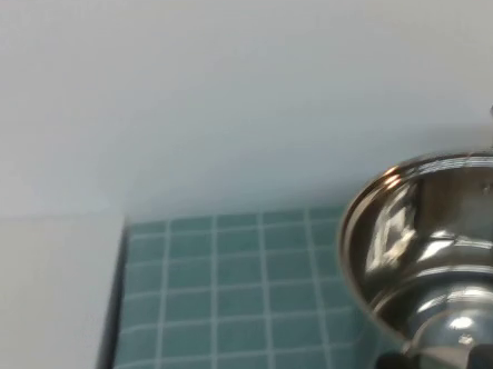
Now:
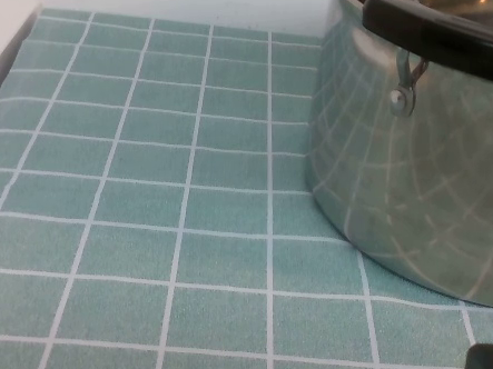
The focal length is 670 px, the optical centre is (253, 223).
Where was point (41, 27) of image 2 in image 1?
[134, 248]
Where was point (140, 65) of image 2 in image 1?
[214, 271]
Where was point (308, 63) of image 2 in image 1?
hidden
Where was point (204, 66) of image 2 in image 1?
[261, 261]
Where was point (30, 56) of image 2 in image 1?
[134, 281]
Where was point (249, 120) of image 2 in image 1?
[306, 313]
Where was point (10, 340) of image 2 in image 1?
out of view
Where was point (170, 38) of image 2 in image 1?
[231, 235]
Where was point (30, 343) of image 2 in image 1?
out of view
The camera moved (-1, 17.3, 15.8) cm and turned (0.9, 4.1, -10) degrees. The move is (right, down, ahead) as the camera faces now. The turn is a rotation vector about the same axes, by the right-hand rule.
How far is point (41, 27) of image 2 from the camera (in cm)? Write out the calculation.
In image 1: (134, 248)
Lens distortion: small
Without the rotation = (134, 248) rotated by (-0.9, -4.1, 10) degrees = (80, 233)
Disparity in y = 233 - 27 = 206 px
Pixels from centre = 233 - 223 = 10 px
Depth = (focal length * move down - pixels from centre * move ahead) / disparity = (670 * 17.3 - 10 * 15.8) / 206 = (11591 - 158) / 206 = 11433 / 206 = 55.5 cm
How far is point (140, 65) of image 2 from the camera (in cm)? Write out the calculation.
In image 1: (214, 271)
Lens distortion: small
Without the rotation = (214, 271) rotated by (-0.9, -4.1, 10) degrees = (157, 270)
Disparity in y = 270 - 65 = 205 px
Pixels from centre = 270 - 223 = 47 px
Depth = (focal length * move down - pixels from centre * move ahead) / disparity = (670 * 17.3 - 47 * 15.8) / 205 = (11591 - 742.6) / 205 = 10848.4 / 205 = 52.9 cm
